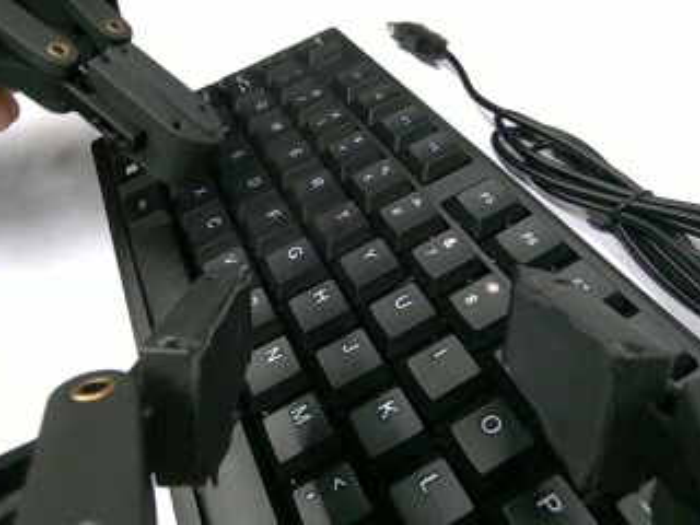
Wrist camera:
[request] Please give distance of the spot at pixel (558, 184) from the spot at pixel (313, 178).
a. 7.0 in
b. 3.3 in
c. 15.1 in
[reply] b
[request] i need the depth for the spot at pixel (388, 259)
a. 5.5 in
b. 3.4 in
[reply] a
[request] Which one is less deep in the scene, the spot at pixel (558, 184) or the spot at pixel (101, 197)?
a. the spot at pixel (558, 184)
b. the spot at pixel (101, 197)
[reply] a
[request] What is the distance between the camera and the spot at pixel (154, 204)?
a. 6.8 in
b. 13.3 in
c. 25.7 in
d. 50.0 in
[reply] a
[request] How far is the spot at pixel (438, 160) from me, looking through this camera?
a. 6.3 in
b. 10.9 in
[reply] a
[request] Tell me how far it is between the spot at pixel (438, 160) and the spot at pixel (154, 204).
a. 4.1 in
b. 2.2 in
[reply] a
